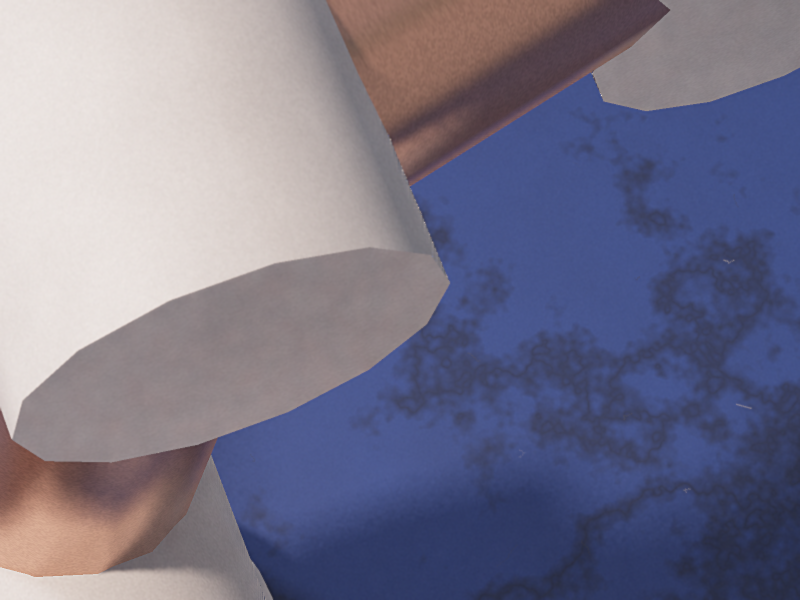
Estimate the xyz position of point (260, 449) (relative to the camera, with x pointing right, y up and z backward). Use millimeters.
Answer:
(-40, -43, -793)

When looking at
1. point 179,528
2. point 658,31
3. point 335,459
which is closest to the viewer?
point 658,31

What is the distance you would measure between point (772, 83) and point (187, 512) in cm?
32.3

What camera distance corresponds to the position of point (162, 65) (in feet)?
1.355

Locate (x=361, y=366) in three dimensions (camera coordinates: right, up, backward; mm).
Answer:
(-6, -11, -461)

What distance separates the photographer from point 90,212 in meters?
0.408

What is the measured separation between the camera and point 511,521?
78.7cm

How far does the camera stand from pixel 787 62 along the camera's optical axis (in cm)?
55.0

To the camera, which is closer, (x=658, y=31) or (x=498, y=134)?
(x=658, y=31)

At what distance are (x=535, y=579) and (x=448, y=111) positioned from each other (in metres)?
0.342

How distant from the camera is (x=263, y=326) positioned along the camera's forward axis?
426 millimetres

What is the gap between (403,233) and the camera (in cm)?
42.1

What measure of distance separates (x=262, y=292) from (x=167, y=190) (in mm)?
21

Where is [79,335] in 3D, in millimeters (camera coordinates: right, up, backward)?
(-47, -5, -405)

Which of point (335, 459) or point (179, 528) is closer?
point (179, 528)

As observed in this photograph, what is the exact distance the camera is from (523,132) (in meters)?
0.829

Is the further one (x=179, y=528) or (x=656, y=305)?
(x=656, y=305)

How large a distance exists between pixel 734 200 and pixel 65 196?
439 mm

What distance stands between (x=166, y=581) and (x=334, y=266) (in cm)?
16.6

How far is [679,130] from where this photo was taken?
0.830 m

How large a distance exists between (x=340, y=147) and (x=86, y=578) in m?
0.168

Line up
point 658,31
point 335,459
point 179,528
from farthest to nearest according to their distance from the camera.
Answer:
point 335,459 → point 179,528 → point 658,31

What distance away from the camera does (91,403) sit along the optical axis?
428 mm
